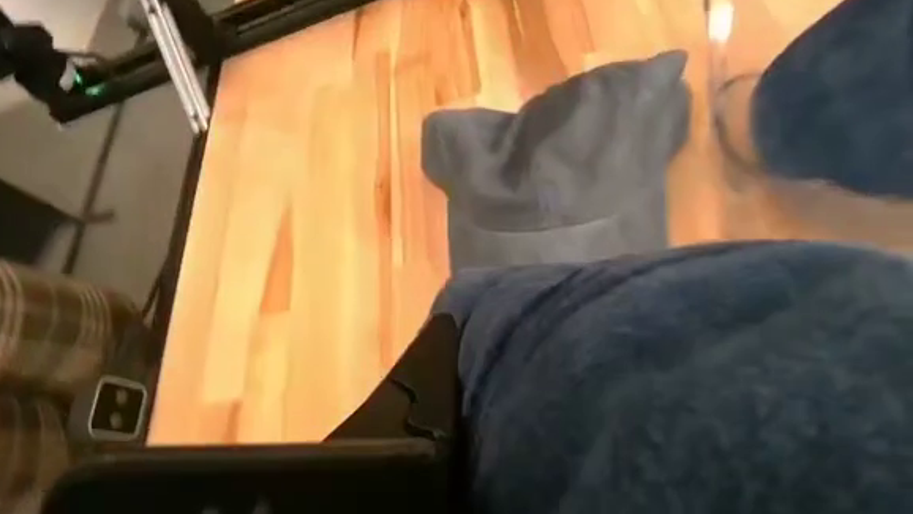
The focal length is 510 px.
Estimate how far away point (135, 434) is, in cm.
42.0
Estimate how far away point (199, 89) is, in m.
0.607
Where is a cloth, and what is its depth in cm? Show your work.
Position in the image: (545, 171)
Opposite edges: (447, 195), (679, 147)
Size in pixels = sqrt((679 - 447)**2 + (195 - 147)**2) = 237 px
Actual size ~ 16.2 cm
Depth = focal length * actual size / size in pixels = 510 * 16.2 / 237 = 34.9 cm
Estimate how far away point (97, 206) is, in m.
2.122
